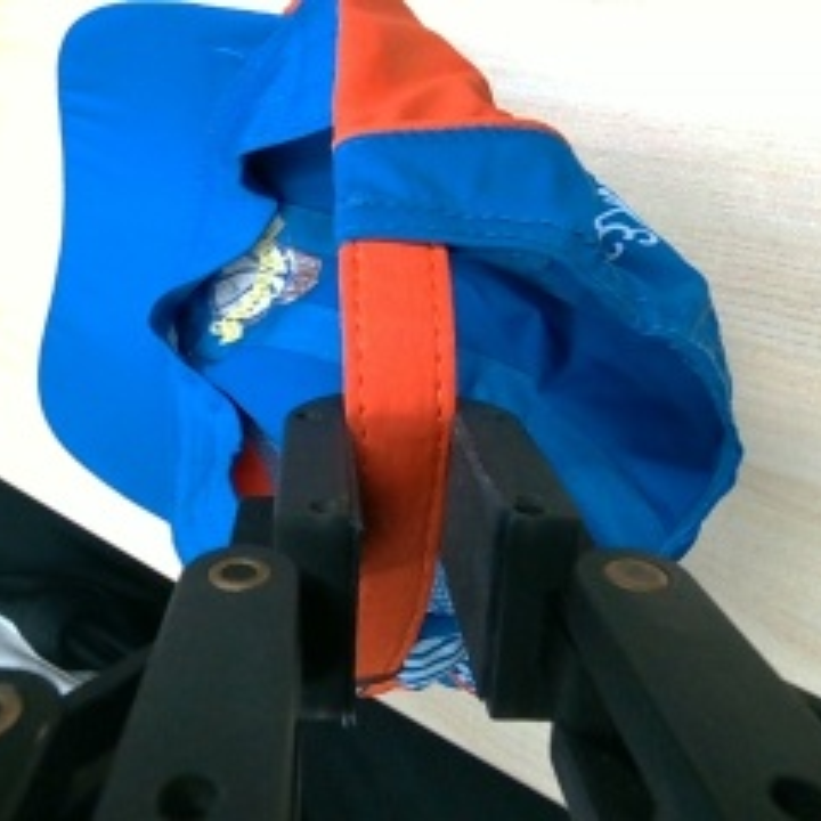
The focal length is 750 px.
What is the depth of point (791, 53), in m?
0.18
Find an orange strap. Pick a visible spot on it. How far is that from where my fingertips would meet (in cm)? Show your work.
Where the fingertips would meet: pixel (389, 453), depth ≈ 11.2 cm
Orange strap: pixel (398, 367), depth ≈ 10.3 cm
Ahead = object depth − fingertip depth = 10.3 − 11.2 = -0.9 cm
Right of the fingertips ≈ 0.1 cm
Down from the fingertips ≈ -1.2 cm
Total distance = √(ahead² + right² + down²) = √((-0.9)² + 0.1² + (-1.2)²) = 1.5 cm
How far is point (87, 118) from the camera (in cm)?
27.4
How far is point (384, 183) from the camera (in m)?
0.11
